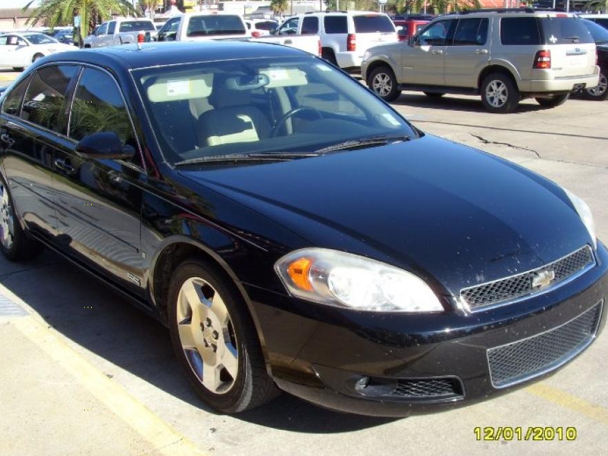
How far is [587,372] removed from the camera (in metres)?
3.93

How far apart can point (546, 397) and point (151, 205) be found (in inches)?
84.4

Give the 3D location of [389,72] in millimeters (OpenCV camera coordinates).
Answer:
(1793, -3251, 15934)

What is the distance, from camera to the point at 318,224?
321cm

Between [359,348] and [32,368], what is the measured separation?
2058mm

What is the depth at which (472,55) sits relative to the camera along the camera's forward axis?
1411cm

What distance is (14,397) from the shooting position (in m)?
3.79

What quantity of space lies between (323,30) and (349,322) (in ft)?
60.9

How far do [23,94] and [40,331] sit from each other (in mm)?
1923

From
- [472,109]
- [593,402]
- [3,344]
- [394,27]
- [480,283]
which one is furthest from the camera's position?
[394,27]

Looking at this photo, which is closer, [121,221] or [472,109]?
[121,221]

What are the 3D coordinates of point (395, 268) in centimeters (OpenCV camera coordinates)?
(36, 16, 301)

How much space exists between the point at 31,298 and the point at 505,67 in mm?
10579

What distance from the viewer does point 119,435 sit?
3420mm

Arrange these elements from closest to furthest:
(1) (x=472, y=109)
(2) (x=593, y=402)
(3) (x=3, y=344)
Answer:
(2) (x=593, y=402) → (3) (x=3, y=344) → (1) (x=472, y=109)

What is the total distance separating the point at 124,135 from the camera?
4.13m

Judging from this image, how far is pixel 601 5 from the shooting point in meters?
64.6

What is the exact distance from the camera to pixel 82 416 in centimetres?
359

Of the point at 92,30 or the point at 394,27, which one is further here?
the point at 92,30

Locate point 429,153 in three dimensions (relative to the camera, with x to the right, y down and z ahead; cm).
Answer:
(70, -41, 423)

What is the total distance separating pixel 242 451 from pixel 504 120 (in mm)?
10647

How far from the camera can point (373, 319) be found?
9.61 ft

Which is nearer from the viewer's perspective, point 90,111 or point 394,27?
point 90,111
